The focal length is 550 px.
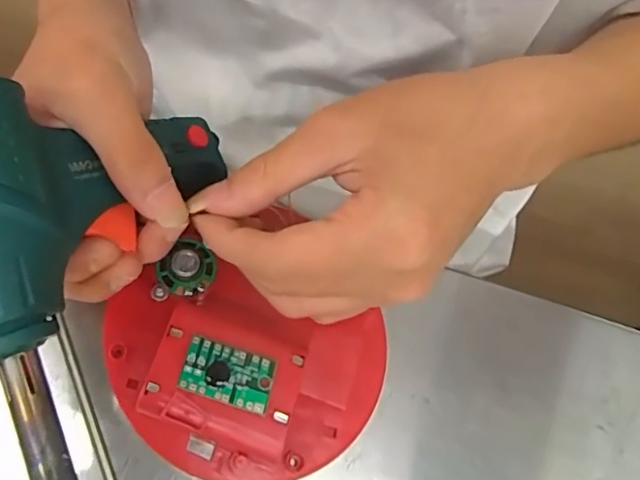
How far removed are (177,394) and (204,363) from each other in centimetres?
1.6

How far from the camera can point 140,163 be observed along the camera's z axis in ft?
0.638

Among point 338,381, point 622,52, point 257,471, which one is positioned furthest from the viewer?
point 622,52

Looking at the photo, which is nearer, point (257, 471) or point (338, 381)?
point (257, 471)

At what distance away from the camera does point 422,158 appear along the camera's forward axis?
0.194 metres

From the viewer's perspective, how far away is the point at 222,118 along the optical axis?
0.373m

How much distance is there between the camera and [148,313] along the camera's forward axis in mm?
242

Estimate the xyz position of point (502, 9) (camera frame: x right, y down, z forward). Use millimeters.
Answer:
(83, -111, 272)

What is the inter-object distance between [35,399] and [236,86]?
10.43 inches

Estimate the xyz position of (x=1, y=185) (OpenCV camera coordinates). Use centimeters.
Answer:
(-9.9, -1.7, 15.3)

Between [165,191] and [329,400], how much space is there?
116 millimetres

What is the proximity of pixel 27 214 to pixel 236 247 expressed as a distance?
75 millimetres

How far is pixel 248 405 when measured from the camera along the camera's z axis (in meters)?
0.225

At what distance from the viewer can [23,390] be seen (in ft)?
0.514

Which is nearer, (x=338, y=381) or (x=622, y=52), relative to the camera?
(x=338, y=381)

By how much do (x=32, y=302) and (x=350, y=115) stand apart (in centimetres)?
12.8

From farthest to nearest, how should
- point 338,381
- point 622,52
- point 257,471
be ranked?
point 622,52
point 338,381
point 257,471

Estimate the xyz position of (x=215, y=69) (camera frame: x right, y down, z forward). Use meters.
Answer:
(-0.075, -0.120, 0.367)

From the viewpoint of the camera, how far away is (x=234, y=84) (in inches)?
14.56

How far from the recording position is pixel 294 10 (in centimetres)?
31.8

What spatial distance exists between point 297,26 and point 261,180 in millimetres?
159

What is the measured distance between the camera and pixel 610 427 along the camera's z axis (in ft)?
3.597
